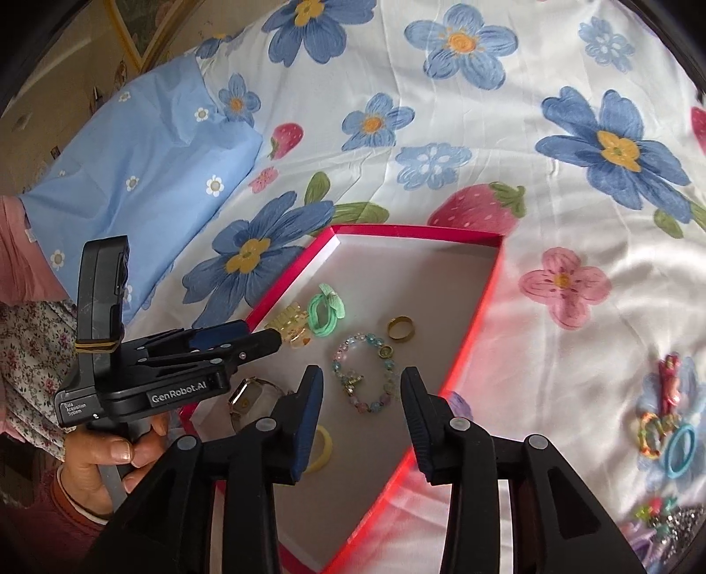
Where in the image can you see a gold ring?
(401, 329)

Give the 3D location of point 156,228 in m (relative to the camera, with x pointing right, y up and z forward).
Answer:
(-0.448, 0.165, 0.467)

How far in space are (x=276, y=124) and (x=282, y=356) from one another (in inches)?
22.59

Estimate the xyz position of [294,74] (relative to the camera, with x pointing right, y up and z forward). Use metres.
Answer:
(-0.134, 0.479, 0.408)

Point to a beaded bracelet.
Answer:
[364, 375]

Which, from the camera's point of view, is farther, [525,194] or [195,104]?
[195,104]

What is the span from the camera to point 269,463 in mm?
66

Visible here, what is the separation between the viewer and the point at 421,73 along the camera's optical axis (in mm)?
321

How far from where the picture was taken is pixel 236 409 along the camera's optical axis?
0.212 m

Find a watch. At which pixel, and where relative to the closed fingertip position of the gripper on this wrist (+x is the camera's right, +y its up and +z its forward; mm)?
[247, 395], offset (-100, -46, 90)

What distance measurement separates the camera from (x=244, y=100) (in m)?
0.509

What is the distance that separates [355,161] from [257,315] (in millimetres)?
297

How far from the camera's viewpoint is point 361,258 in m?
0.300

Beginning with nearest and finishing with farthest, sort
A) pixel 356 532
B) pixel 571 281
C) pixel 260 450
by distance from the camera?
pixel 260 450, pixel 356 532, pixel 571 281

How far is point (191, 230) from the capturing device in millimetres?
516

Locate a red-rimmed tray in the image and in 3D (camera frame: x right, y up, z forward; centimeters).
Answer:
[440, 309], at (6.7, -0.5, 21.4)

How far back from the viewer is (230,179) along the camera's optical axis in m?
0.552

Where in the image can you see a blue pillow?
(141, 168)

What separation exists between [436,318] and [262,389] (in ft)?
0.546

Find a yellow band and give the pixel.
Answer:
(320, 446)

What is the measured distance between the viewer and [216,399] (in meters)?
0.239

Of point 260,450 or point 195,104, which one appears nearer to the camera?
point 260,450

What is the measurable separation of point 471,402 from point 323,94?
1.885 feet
